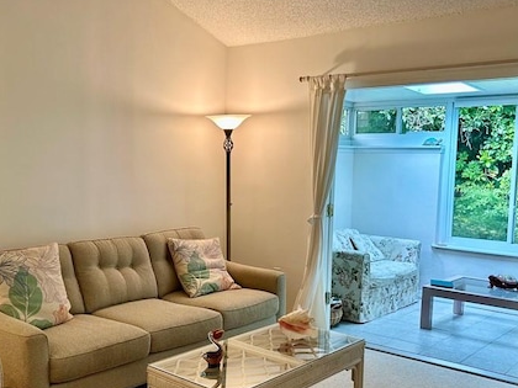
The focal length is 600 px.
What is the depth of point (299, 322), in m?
3.205
